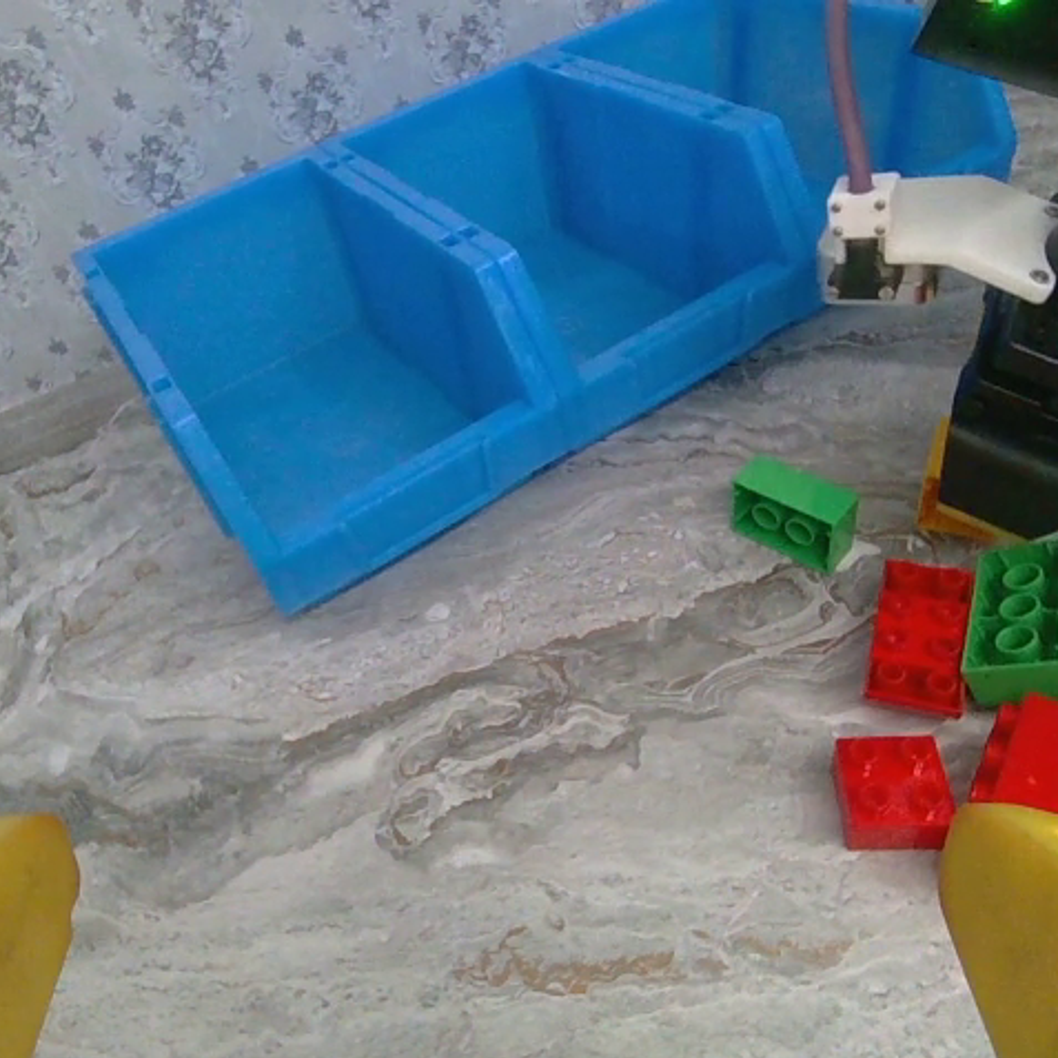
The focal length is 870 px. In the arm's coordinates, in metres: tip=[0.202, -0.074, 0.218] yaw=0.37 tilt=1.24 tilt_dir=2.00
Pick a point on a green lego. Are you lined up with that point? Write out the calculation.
Green lego: pixel (792, 511)
Spot straight below the gripper: below the picture
Error right in the picture ≈ 0.088 m
Error up in the picture ≈ 0.222 m
Picture right, in the arm's axes = (cos(yaw), sin(yaw)) = (cos(0.37), sin(0.37)) = (0.932, 0.362)
Picture up, in the arm's axes = (-sin(yaw), cos(yaw)) = (-0.362, 0.932)
Move = error right × picture right + error up × picture up = 0.088 × (0.932, 0.362) + 0.222 × (-0.362, 0.932) = (0.002, 0.239) m
Target = tip + move = (0.202, -0.074) + (0.002, 0.239) = (0.204, 0.165) m
Length of the move = √(0.002² + 0.239²) = 0.239 m
Lined up (within 0.02 m)? 0.239 ≥ 0.02, so no
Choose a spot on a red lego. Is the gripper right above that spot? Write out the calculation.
Red lego: pixel (890, 777)
Spot straight below the gripper: below the picture
Error right in the picture ≈ 0.092 m
Error up in the picture ≈ 0.103 m
Picture right, in the arm's axes = (cos(yaw), sin(yaw)) = (cos(0.37), sin(0.37)) = (0.932, 0.362)
Picture up, in the arm's axes = (-sin(yaw), cos(yaw)) = (-0.362, 0.932)
Move = error right × picture right + error up × picture up = 0.092 × (0.932, 0.362) + 0.103 × (-0.362, 0.932) = (0.048, 0.129) m
Target = tip + move = (0.202, -0.074) + (0.048, 0.129) = (0.250, 0.055) m
Length of the move = √(0.048² + 0.129²) = 0.138 m
Lined up (within 0.02 m)? 0.138 ≥ 0.02, so no
